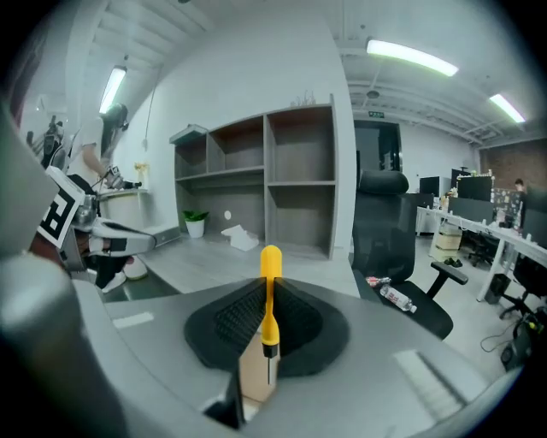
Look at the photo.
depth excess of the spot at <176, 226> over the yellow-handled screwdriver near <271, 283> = 515 mm
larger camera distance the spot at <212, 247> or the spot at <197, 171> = The spot at <197, 171>
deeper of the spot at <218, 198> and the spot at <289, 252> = The spot at <218, 198>
